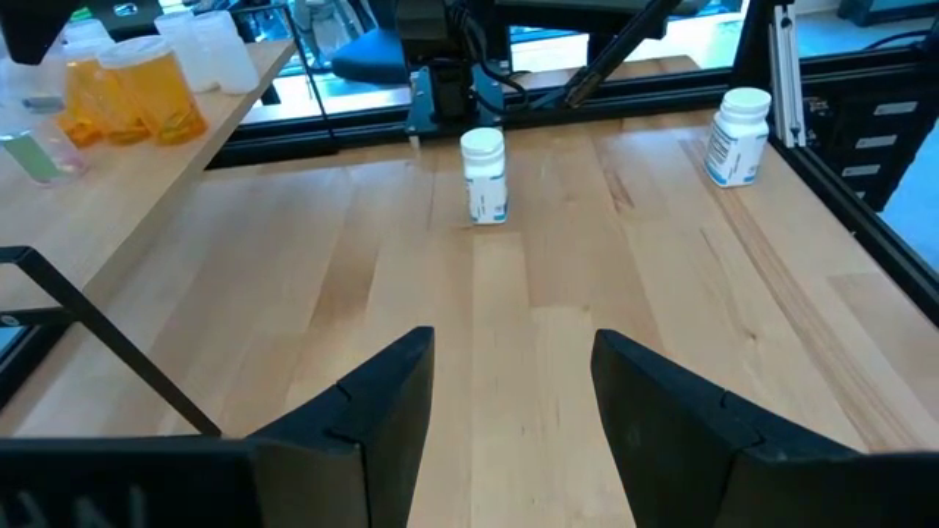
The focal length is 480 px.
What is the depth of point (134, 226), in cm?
28.3
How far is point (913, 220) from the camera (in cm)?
68.0
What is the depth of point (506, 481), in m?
0.291
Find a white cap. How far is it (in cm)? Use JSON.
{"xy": [138, 50], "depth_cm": 32.2}
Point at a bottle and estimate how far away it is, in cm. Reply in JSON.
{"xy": [738, 129], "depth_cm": 43.6}
